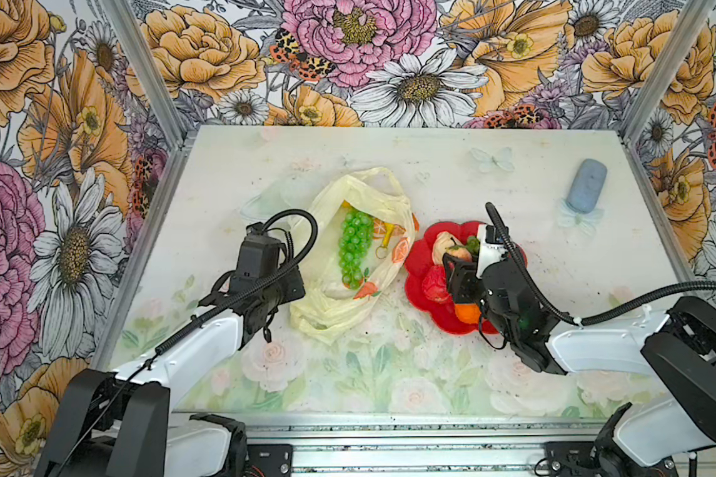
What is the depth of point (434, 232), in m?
0.994
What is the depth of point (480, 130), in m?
1.281
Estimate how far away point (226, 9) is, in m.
1.008
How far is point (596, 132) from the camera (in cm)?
127.4
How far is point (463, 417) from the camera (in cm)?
82.0
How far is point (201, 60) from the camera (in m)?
1.108
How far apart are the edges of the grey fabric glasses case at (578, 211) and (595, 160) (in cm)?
15.9
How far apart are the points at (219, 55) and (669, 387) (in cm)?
104.4
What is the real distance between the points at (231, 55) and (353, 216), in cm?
47.7
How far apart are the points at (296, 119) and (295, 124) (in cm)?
1.4
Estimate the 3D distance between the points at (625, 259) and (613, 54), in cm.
47.2
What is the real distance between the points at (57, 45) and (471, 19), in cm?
79.1
